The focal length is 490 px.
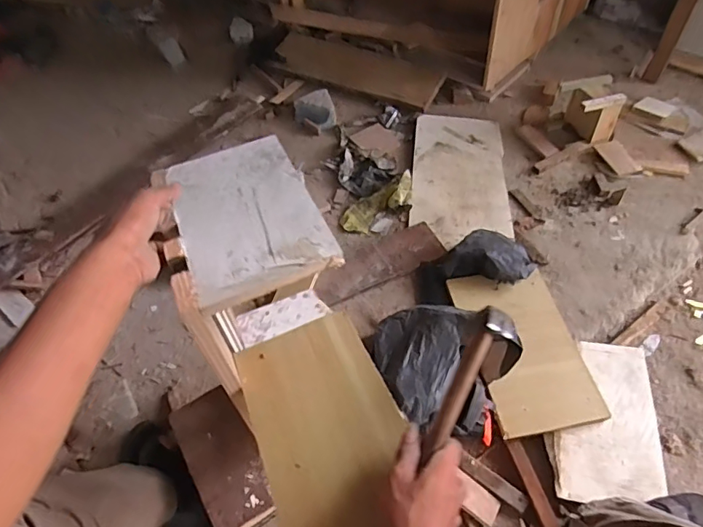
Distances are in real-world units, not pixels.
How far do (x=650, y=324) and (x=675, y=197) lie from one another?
16.58 inches

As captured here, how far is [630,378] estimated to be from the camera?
1.016m

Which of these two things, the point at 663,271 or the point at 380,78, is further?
the point at 380,78

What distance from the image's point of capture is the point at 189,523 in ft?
2.997

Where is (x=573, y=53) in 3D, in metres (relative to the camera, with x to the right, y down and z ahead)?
(0.826, -0.780, 1.816)

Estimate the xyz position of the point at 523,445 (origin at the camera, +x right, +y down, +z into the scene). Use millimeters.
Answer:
(339, 359, 962)

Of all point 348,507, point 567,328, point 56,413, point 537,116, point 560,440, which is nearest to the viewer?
point 56,413

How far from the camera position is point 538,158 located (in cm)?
143.9

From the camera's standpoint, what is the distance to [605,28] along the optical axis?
176.7 cm

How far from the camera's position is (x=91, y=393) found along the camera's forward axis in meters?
1.079

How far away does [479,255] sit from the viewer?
1.133m

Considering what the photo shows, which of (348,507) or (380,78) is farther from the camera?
(380,78)

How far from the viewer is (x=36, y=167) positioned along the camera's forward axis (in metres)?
1.549

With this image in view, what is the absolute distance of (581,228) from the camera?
1.270m

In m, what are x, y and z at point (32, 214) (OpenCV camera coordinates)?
(-0.966, -0.149, 1.479)

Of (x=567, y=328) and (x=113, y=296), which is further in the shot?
(x=567, y=328)

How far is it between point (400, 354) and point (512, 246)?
0.392m

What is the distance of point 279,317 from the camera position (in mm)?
855

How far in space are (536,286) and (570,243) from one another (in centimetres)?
19.6

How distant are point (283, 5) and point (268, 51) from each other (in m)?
0.241

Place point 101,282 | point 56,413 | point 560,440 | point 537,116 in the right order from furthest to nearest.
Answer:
point 537,116, point 560,440, point 101,282, point 56,413

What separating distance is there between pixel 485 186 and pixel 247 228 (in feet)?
3.287

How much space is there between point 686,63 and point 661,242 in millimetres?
798
